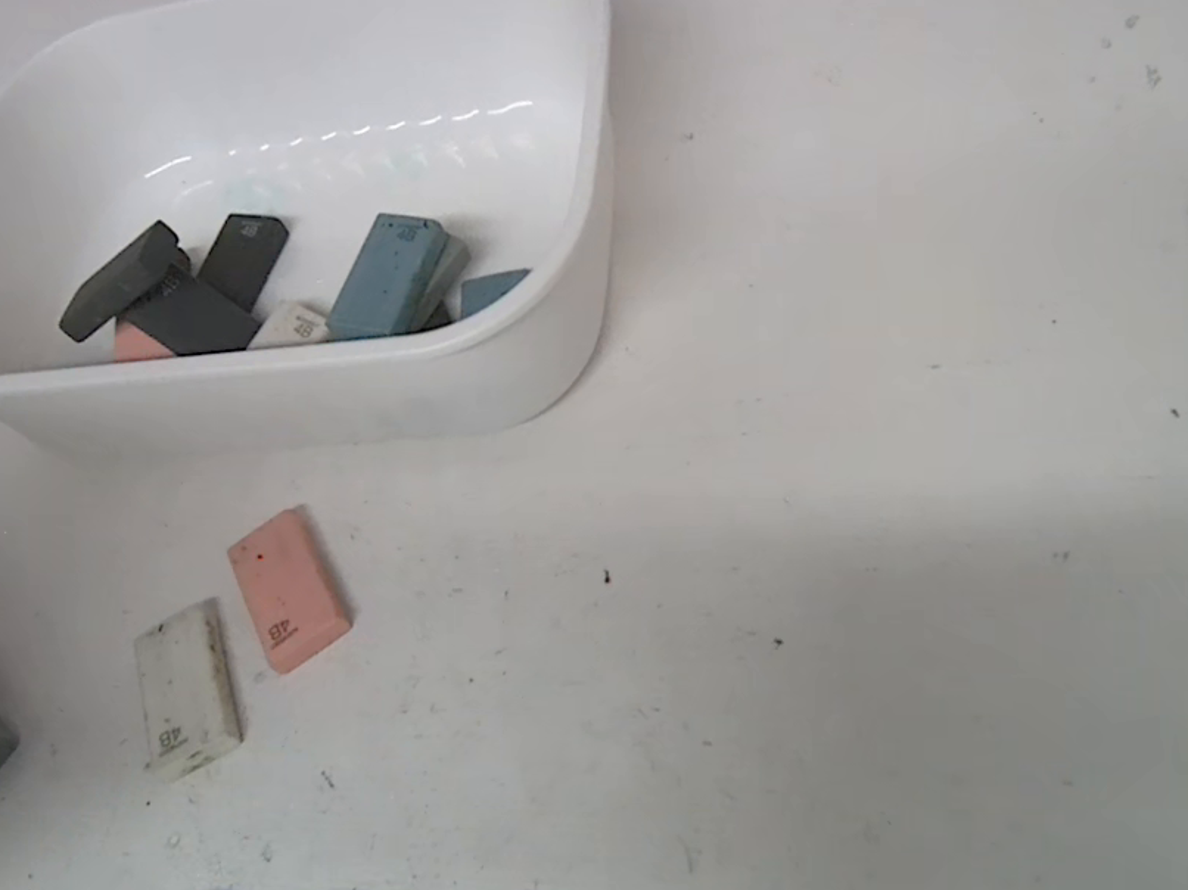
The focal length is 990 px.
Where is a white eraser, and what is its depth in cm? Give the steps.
Pixel: (179, 654)
Edge pixels: (169, 618), (198, 767)
Apparent span = √((198 − 169)² + (767 − 618)²) = 152 px
True span ≈ 4.6 cm
Distance from the camera = focal length × true span / apparent span = 990 × 4.6 / 152 = 30.0 cm
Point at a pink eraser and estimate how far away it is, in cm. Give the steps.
Pixel: (276, 562)
Edge pixels: (260, 527), (315, 653)
Apparent span = √((315 − 260)² + (653 − 527)²) = 137 px
True span ≈ 4.5 cm
Distance from the camera = focal length × true span / apparent span = 990 × 4.5 / 137 = 32.5 cm
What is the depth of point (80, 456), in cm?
36.0
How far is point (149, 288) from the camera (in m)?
0.34
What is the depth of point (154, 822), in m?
0.29
